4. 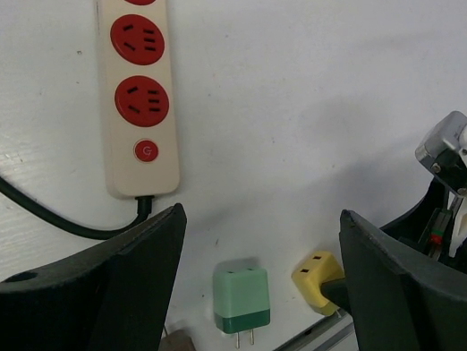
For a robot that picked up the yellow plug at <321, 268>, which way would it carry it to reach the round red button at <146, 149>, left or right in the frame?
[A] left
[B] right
[A]
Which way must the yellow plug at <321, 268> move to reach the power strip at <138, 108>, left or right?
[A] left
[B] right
[A]
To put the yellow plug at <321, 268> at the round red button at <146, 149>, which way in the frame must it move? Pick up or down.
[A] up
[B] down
[A]
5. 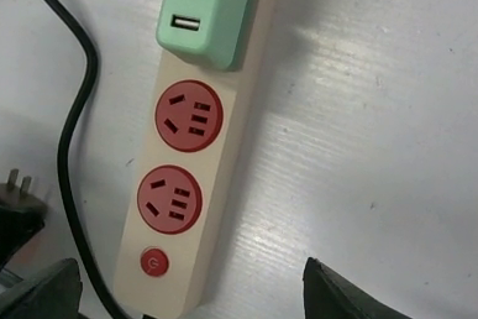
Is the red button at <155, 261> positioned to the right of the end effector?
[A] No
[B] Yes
[A]
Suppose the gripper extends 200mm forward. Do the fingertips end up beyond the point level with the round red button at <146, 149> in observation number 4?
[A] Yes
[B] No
[A]
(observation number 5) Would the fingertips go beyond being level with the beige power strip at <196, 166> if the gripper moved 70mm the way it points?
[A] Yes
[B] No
[B]
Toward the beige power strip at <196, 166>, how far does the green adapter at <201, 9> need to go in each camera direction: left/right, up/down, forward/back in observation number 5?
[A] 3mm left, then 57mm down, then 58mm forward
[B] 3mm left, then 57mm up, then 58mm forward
[A]
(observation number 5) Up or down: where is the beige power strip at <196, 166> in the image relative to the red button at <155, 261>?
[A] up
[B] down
[A]
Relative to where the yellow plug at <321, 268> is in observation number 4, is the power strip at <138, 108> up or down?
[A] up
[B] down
[A]
